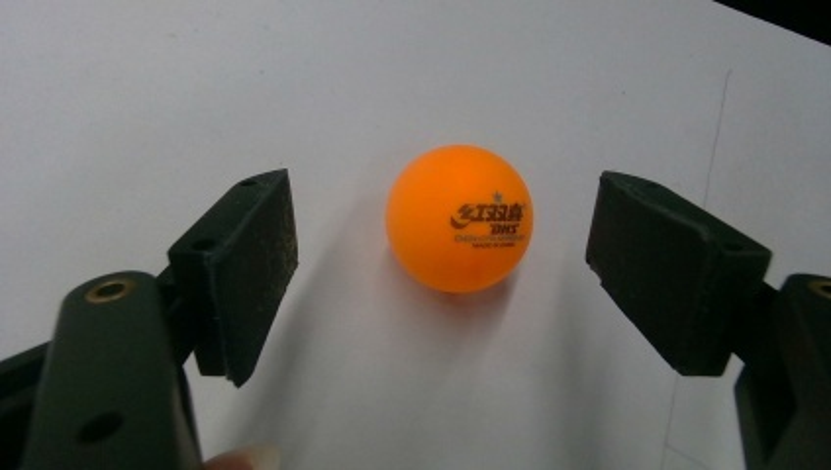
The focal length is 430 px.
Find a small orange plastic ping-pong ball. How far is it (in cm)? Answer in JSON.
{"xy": [459, 210], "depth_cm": 9.8}
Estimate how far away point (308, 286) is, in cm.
12.3
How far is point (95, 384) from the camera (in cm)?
5.3
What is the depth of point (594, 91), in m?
0.188
